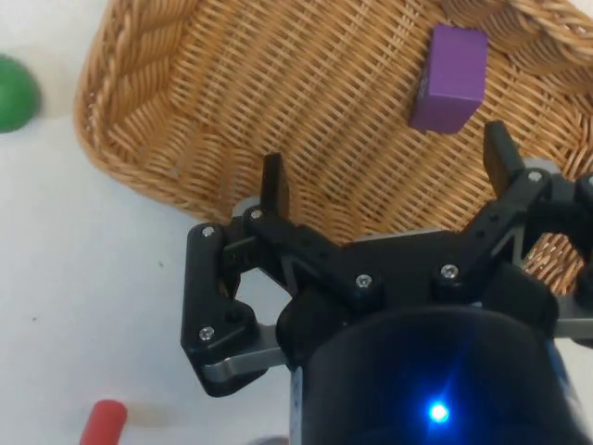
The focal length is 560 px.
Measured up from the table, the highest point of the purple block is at 3.9 cm.
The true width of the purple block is 3.3 cm.
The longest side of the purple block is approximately 5.9 cm.
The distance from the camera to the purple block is 30.4 cm.
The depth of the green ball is 31.6 cm.
